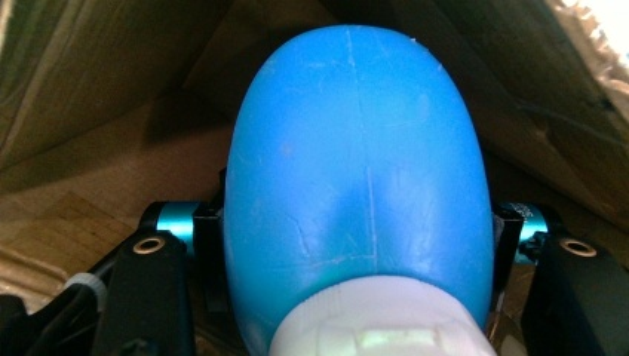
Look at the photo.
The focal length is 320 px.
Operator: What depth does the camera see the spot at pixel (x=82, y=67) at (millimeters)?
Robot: It's about 74 millimeters away.
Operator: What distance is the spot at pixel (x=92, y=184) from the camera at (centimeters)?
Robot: It's 8.7 centimeters away.
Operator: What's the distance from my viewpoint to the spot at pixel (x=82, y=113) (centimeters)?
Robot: It's roughly 8.8 centimeters from the lens.
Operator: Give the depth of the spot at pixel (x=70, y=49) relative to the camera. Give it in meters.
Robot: 0.065 meters, roughly.
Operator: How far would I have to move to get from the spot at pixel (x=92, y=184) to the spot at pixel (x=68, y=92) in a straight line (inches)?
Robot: I'd say 1.0 inches.
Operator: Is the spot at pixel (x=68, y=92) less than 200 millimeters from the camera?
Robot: Yes
